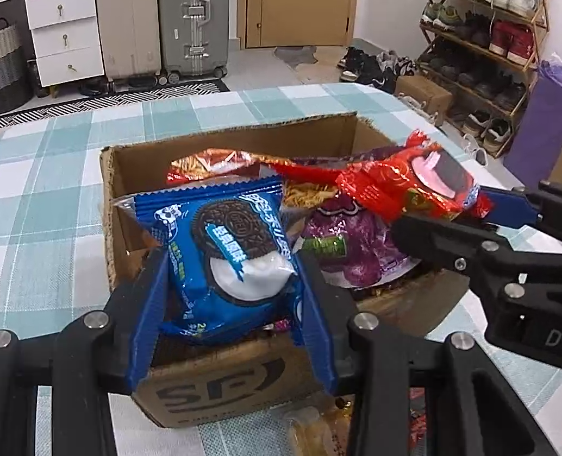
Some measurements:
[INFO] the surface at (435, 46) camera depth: 1.92 m
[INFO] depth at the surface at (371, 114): 0.61 m
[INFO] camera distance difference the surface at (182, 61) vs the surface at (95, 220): 1.65 m
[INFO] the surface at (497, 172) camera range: 1.59 m
